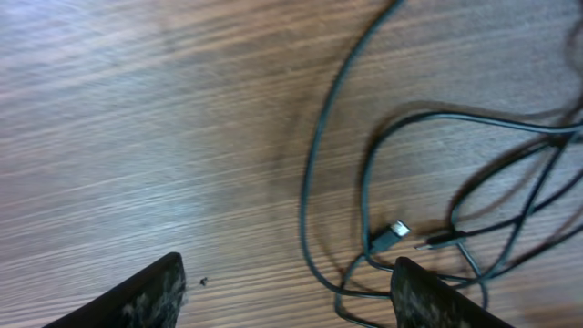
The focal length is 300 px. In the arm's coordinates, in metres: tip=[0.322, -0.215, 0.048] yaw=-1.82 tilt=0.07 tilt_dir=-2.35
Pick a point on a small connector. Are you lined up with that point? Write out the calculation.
Small connector: at (389, 237)
Where the gripper would land: (283, 175)
Gap right in the image ≈ 0.058 m
Gap up in the image ≈ -0.036 m
Image right, in the arm's axes = (cos(yaw), sin(yaw)) = (cos(-1.82), sin(-1.82)) = (-0.247, -0.969)
Image up, in the arm's axes = (-sin(yaw), cos(yaw)) = (0.969, -0.247)
Move = gap right · image right + gap up · image up = 0.058 · (-0.247, -0.969) + (-0.036) · (0.969, -0.247) = (-0.049, -0.047) m
New position = tip + move = (0.322, -0.215) + (-0.049, -0.047) = (0.273, -0.262) m
Distance to move = √((-0.049)² + (-0.047)²) = 0.068 m
Lined up (within 0.02 m)? 0.068 ≥ 0.02, so no
